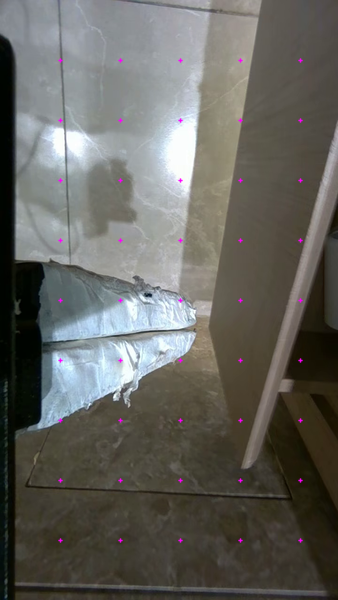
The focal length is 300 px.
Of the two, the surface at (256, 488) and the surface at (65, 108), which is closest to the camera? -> The surface at (256, 488)
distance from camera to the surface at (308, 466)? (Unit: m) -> 0.353 m
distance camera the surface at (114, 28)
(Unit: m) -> 0.488 m
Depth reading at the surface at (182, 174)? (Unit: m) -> 0.583 m
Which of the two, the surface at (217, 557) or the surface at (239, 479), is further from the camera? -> The surface at (239, 479)
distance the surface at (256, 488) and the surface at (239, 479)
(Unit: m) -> 0.019 m
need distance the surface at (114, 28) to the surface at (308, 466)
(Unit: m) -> 0.701 m
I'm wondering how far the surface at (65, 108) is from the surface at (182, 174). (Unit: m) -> 0.237 m
